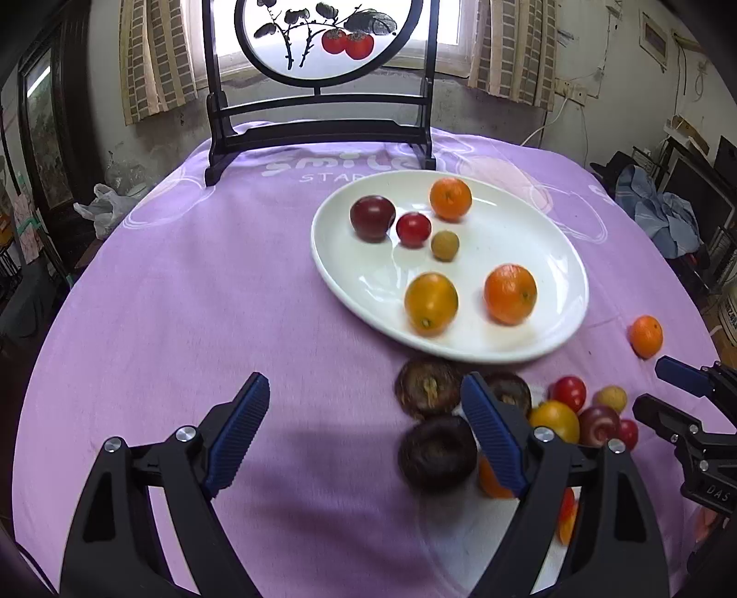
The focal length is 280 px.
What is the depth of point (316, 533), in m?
0.114
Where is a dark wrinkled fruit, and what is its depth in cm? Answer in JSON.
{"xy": [438, 449], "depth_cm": 13.0}
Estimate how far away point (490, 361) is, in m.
0.147
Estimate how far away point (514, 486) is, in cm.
5.9
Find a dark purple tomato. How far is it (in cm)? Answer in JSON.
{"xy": [372, 215], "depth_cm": 23.6}
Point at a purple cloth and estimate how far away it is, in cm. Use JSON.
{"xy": [206, 289], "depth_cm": 22.0}
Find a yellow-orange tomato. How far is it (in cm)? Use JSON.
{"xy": [431, 297], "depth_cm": 16.9}
